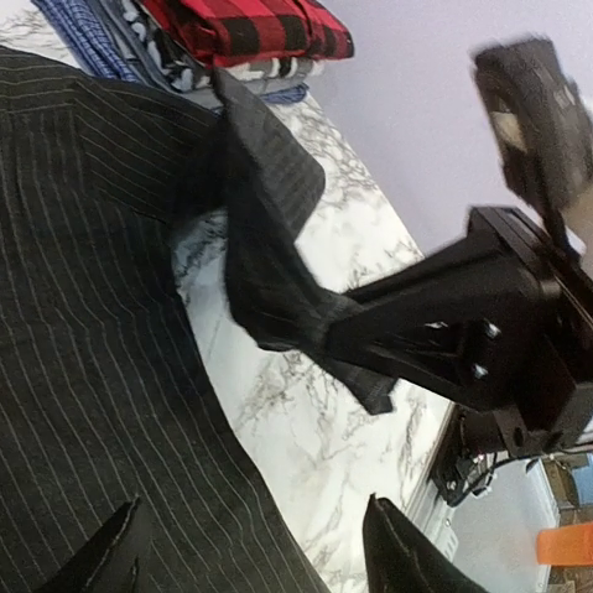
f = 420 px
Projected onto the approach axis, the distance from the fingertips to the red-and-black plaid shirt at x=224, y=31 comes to 26 cm.
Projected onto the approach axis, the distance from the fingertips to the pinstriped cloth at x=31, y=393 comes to 11 cm.
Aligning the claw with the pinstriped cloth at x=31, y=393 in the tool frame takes 13 cm to the left and 5 cm down.
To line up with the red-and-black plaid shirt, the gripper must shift left.
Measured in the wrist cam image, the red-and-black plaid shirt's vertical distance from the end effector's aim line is 16 cm up.
